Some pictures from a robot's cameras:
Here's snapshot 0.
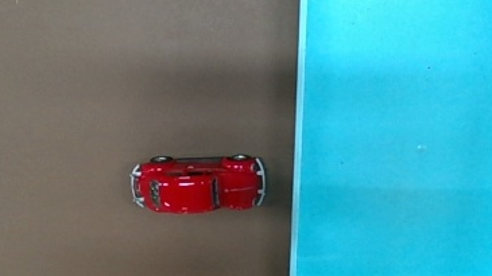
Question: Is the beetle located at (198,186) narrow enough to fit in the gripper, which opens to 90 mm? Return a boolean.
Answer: True

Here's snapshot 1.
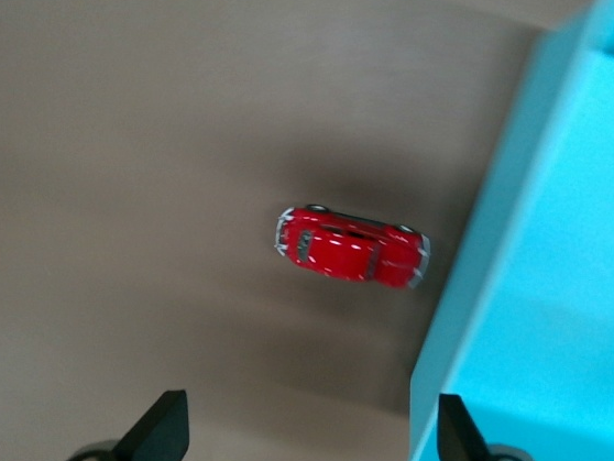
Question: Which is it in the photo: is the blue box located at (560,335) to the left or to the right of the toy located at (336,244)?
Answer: Right.

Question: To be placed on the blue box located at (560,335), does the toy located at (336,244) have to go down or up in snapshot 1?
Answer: Down.

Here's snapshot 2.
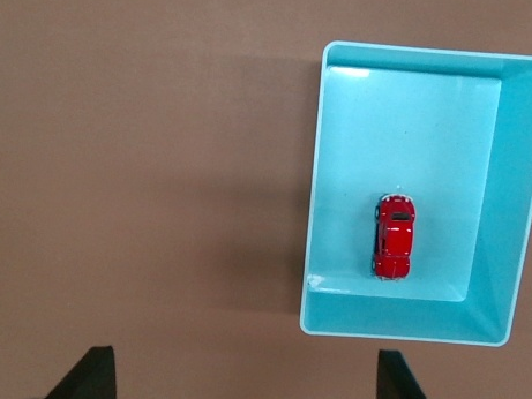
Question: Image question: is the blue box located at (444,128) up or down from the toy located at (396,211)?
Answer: Up.

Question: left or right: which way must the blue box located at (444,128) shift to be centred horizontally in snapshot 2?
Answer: Left.

